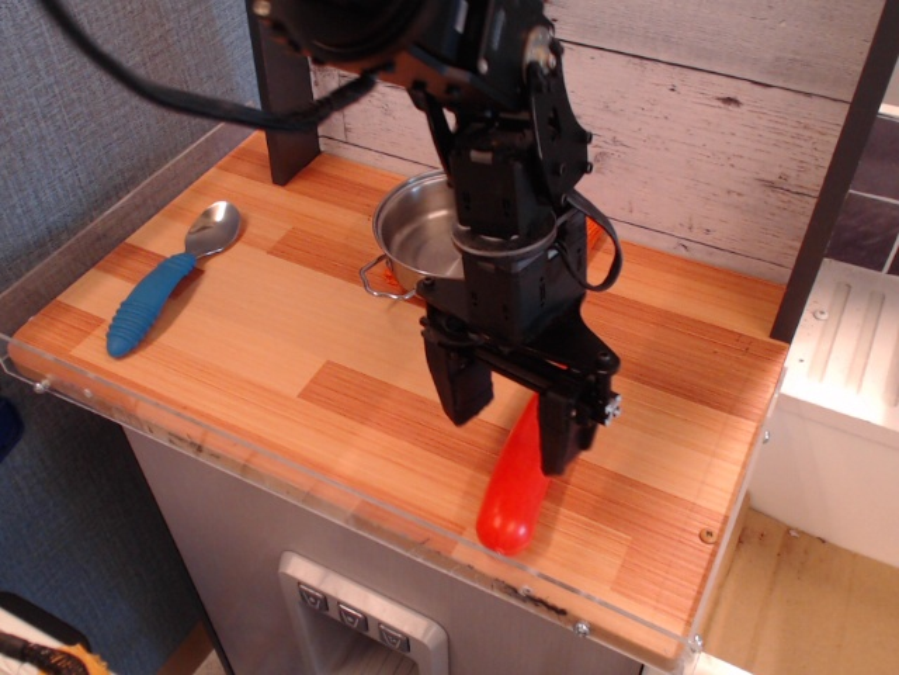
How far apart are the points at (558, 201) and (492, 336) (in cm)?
6.2
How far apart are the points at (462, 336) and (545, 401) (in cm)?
5.5
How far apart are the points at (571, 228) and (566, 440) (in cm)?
8.4
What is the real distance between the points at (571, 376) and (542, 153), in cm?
9.1
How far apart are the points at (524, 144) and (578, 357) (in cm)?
8.3
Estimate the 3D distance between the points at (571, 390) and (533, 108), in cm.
11.1
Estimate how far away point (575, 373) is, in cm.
33.3
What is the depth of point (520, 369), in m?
0.352
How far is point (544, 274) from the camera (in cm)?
33.0
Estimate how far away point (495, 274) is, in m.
0.321
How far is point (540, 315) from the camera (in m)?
0.338
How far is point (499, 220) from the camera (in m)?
0.307
